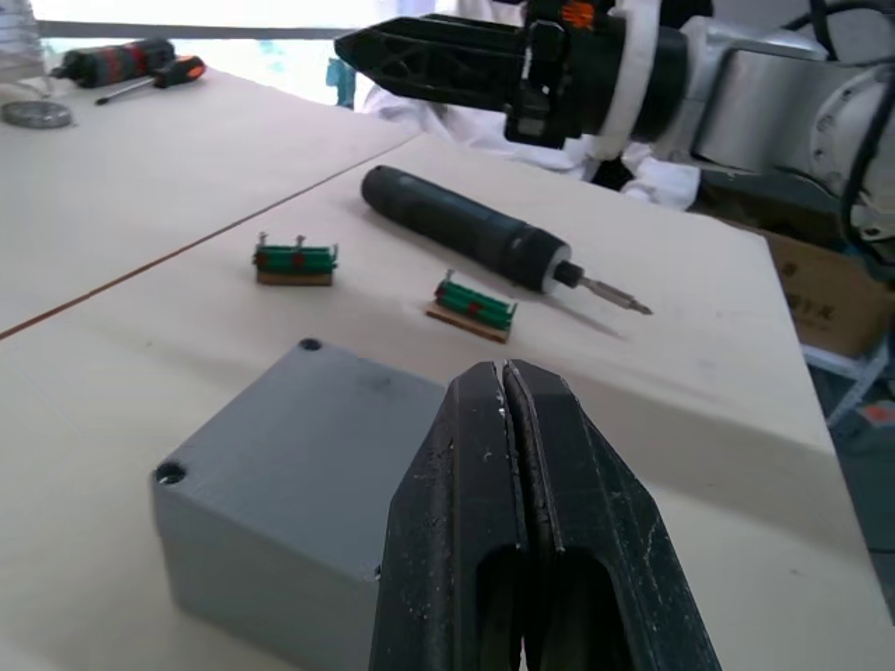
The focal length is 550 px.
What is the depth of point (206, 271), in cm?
31.6
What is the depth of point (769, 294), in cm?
45.9
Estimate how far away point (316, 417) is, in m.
0.166
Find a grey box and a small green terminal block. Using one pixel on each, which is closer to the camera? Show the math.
Grey box: at (271, 499), depth ≈ 13.9 cm
Small green terminal block: at (297, 264), depth ≈ 31.9 cm
Comparison: 13.9 < 31.9
Closer: grey box
